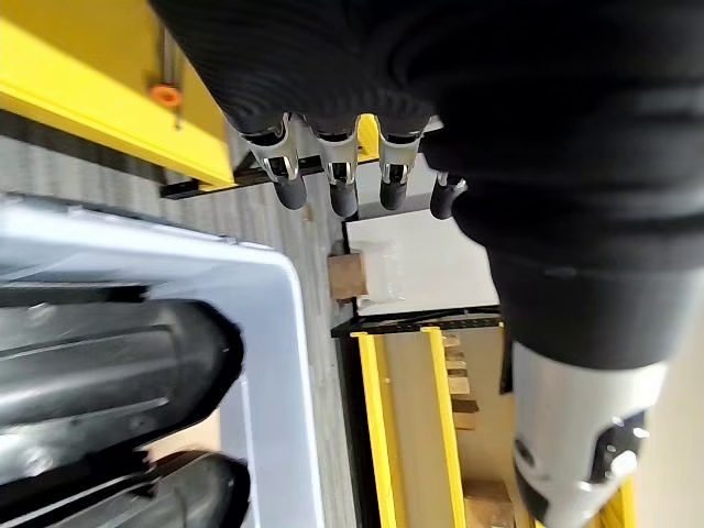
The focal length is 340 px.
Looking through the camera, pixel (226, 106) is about 9.0 cm away.
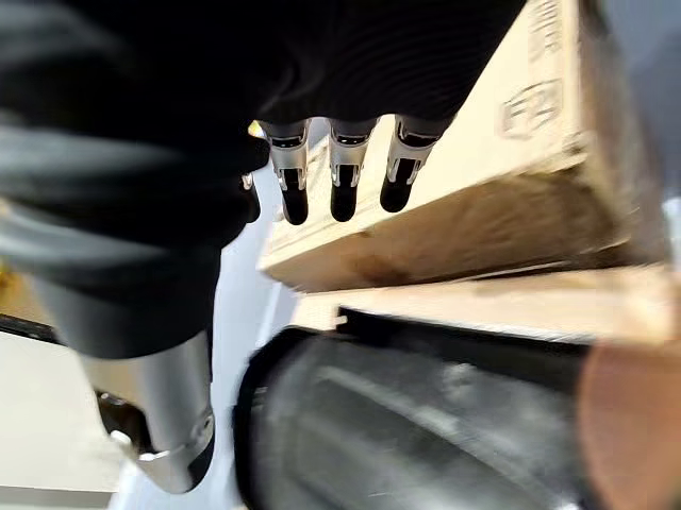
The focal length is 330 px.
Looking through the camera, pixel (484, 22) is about 6.3 cm away.
